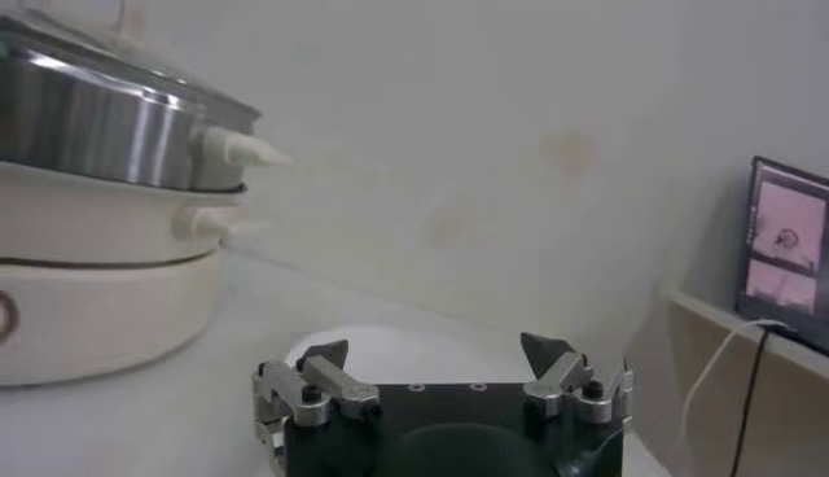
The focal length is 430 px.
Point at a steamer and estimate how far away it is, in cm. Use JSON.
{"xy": [97, 292], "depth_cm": 28.2}
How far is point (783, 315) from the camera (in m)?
0.632
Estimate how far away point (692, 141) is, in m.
0.710
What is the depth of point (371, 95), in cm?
69.0
